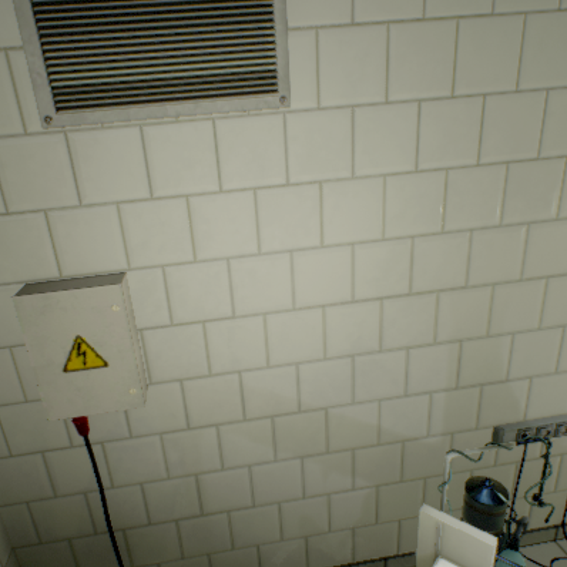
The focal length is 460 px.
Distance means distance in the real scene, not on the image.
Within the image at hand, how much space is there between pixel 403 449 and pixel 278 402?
27.8 inches

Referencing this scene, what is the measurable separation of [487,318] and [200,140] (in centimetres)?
145

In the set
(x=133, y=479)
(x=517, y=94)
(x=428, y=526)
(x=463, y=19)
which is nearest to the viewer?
(x=428, y=526)

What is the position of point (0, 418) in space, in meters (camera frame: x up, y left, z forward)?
(-0.55, 1.16, 1.75)

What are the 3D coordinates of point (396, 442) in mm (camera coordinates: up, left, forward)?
(-773, -538, 2207)

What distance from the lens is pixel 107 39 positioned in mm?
1451

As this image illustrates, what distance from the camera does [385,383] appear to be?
6.86ft

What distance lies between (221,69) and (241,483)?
1747 millimetres

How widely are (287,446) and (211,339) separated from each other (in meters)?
0.66

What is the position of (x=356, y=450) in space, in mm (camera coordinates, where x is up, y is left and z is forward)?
(-808, -344, 2175)

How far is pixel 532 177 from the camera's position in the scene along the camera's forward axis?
193 cm

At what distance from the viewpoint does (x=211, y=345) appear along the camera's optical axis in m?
1.85

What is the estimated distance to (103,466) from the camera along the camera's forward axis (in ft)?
6.28

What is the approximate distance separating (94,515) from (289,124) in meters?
1.88

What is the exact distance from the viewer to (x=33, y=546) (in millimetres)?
1962

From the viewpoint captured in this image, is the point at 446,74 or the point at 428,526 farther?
the point at 446,74

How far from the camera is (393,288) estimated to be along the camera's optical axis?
76.8 inches

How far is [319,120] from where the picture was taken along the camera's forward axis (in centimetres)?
168

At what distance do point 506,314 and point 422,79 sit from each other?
1.07 m

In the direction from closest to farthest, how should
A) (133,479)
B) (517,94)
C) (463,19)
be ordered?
(463,19) → (517,94) → (133,479)

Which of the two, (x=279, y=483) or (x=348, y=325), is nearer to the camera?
(x=348, y=325)

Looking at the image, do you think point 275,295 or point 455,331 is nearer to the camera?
point 275,295

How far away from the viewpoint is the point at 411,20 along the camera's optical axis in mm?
1653
